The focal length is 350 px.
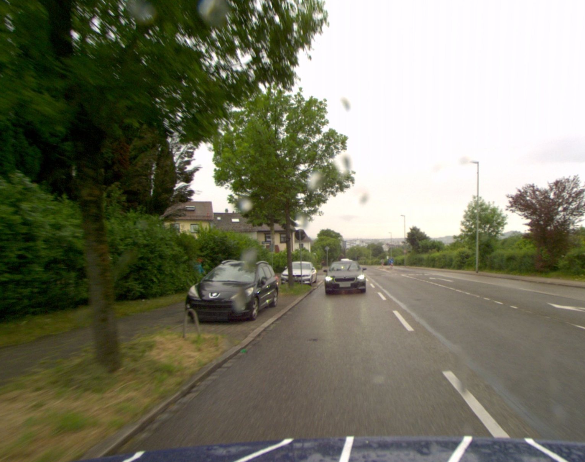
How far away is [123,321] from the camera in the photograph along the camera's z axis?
9989 mm

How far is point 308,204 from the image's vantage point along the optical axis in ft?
55.1

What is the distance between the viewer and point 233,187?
54.6ft

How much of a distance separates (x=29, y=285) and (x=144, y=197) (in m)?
6.32

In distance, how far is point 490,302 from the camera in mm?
10377

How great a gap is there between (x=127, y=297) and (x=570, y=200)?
2452 cm

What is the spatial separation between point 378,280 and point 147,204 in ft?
48.1

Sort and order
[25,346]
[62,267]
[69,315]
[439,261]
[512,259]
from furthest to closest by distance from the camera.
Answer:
[439,261], [512,259], [69,315], [62,267], [25,346]

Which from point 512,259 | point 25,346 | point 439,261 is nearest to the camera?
point 25,346

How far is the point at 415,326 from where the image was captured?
7615mm

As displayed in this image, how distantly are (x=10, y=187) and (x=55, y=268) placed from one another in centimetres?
201

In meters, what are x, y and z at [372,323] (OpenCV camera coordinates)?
(2.08, 2.34, 8.45)

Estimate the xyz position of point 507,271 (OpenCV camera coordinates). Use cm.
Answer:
(1792, 324, 2615)

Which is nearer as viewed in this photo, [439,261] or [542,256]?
[542,256]

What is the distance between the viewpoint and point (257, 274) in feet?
33.5

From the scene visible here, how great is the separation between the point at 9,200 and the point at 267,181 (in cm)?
1004

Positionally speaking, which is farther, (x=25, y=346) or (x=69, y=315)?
(x=69, y=315)

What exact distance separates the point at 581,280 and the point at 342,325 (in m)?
17.2

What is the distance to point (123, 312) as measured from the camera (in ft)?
36.3

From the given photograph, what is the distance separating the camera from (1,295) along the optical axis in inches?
313

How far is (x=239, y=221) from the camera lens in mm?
55443

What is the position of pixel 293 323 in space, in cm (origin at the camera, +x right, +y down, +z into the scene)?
(10, 251, 942)

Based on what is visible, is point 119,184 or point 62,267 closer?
point 62,267
